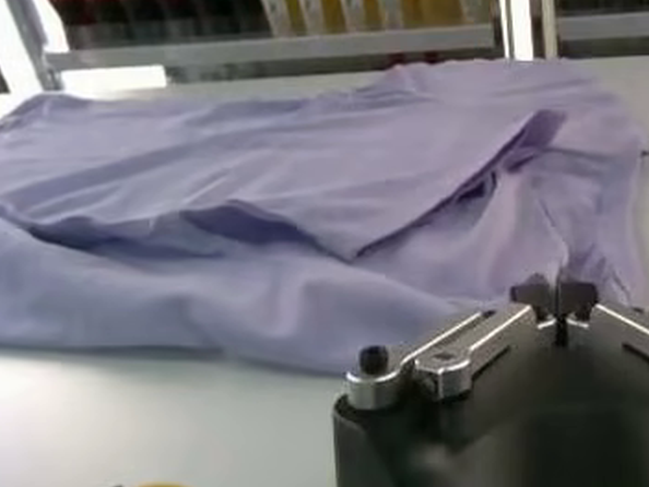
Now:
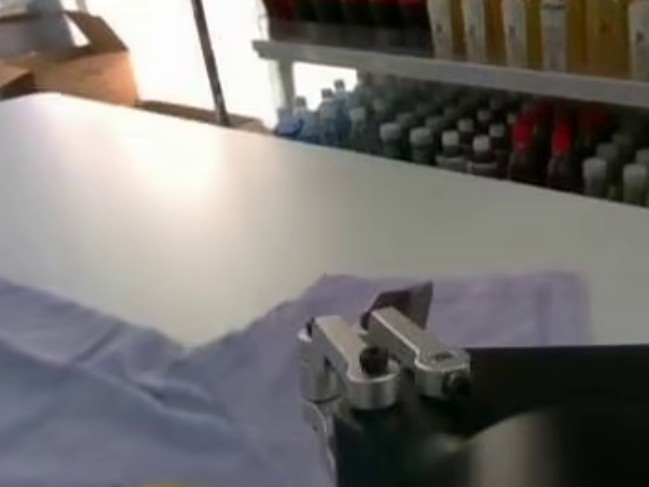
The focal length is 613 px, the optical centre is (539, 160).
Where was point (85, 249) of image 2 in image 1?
[84, 165]
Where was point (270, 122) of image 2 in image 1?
hidden
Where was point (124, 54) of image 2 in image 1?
out of view
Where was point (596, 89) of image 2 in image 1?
[436, 37]
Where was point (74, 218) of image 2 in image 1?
[44, 155]
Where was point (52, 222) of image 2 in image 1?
[23, 161]
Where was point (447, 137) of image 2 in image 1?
hidden
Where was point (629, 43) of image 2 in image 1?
out of view
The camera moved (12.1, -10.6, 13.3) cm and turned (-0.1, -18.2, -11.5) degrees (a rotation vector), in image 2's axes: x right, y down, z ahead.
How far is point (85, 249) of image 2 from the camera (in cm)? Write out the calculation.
Match in image 1: (84, 165)
Lens distortion: small
Corrected for the turn = (84, 165) rotated by (0.1, 18.2, 11.5) degrees = (341, 104)
Parallax in x = 341 - 85 = 256 px
Pixels from centre = 341 - 539 = -198 px
Depth = (focal length * move right - pixels from centre * move ahead) / parallax = (613 * 12.1 - (-198) * 13.3) / 256 = (7417.3 - (-2633.4)) / 256 = 10050.7 / 256 = 39.3 cm
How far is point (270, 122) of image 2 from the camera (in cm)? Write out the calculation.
Match in image 1: hidden, so can't triangulate
Depth ≈ 231.2 cm
